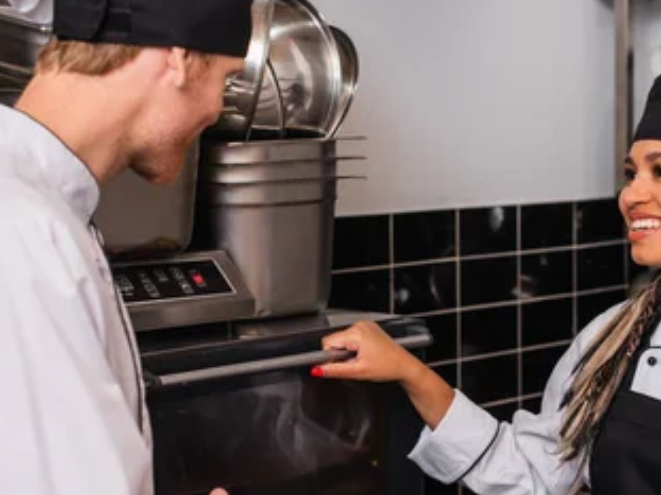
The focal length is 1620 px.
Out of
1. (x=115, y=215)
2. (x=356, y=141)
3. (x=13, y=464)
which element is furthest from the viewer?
(x=356, y=141)

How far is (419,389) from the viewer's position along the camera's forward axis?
243 centimetres

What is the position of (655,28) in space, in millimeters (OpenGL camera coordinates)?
(783, 527, -3876)

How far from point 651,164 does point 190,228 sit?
664 millimetres

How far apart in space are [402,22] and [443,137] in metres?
0.27

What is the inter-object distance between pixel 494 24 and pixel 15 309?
7.05 ft

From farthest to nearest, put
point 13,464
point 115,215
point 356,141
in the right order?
point 356,141
point 115,215
point 13,464

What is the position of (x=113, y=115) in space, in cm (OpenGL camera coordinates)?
(-22, 14, -168)

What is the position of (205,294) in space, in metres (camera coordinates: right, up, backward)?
(-0.18, -0.07, -2.29)

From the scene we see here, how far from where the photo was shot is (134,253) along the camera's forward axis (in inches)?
89.1

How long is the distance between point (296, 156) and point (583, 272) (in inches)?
58.9

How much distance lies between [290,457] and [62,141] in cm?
84

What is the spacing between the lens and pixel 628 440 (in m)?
2.32

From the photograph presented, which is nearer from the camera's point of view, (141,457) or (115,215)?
(141,457)

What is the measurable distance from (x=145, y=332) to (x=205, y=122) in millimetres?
532

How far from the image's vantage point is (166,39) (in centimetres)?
168

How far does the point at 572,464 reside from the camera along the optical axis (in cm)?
245

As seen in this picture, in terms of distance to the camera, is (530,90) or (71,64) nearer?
(71,64)

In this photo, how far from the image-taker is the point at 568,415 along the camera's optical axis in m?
2.42

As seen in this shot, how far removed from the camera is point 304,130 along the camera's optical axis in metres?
2.54

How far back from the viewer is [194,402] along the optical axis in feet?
7.28

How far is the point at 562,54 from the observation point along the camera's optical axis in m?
3.68
